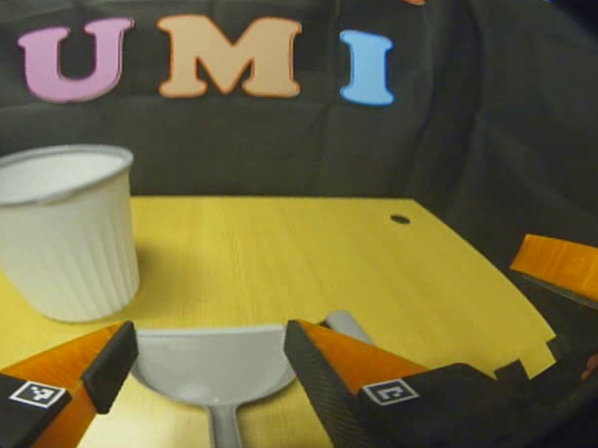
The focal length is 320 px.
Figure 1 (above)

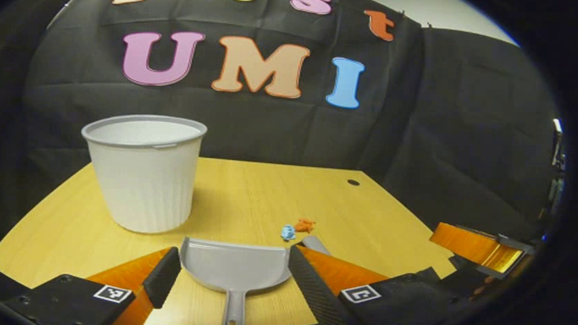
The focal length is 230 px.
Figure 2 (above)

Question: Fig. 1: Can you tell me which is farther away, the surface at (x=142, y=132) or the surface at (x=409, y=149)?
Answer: surface at (x=409, y=149)

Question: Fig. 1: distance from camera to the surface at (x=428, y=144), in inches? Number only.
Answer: 32.9

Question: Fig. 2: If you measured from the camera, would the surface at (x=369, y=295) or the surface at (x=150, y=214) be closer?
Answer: surface at (x=369, y=295)

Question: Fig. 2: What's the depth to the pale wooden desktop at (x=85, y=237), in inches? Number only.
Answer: 9.0

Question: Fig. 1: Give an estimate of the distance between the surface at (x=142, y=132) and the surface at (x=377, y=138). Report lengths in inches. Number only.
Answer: 22.9

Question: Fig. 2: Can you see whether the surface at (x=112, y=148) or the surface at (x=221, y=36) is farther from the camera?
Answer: surface at (x=221, y=36)

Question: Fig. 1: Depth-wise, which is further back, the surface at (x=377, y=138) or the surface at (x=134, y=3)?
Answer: surface at (x=377, y=138)

